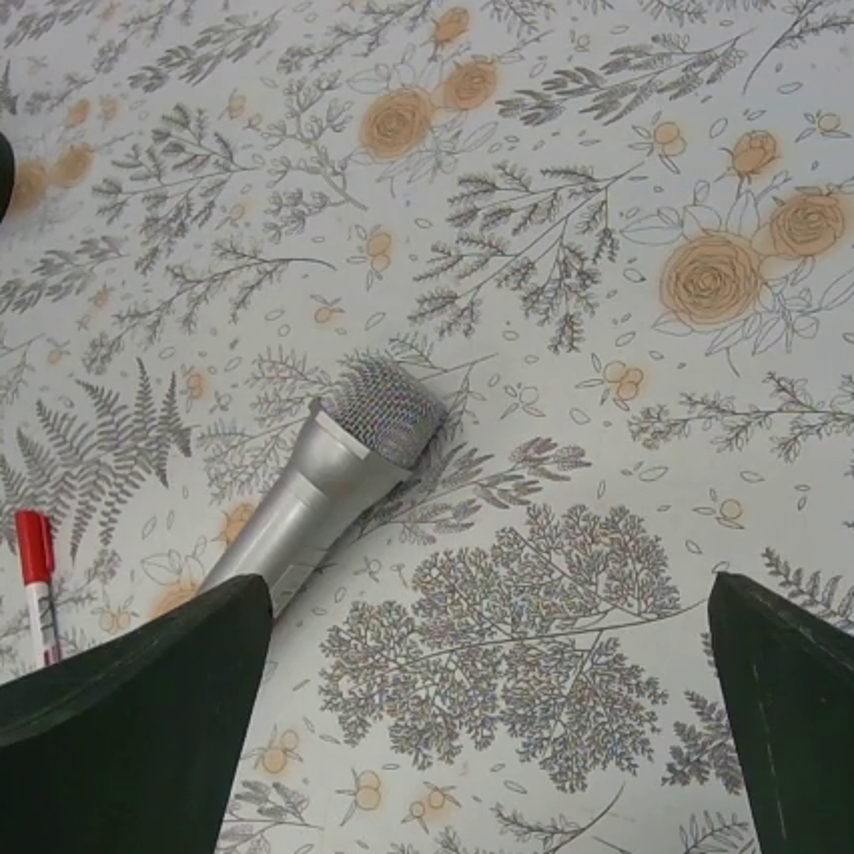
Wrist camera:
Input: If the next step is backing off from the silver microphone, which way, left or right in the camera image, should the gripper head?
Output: right
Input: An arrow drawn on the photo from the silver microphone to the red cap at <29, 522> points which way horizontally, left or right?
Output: left
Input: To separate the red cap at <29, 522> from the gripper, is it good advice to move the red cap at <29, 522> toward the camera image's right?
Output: no
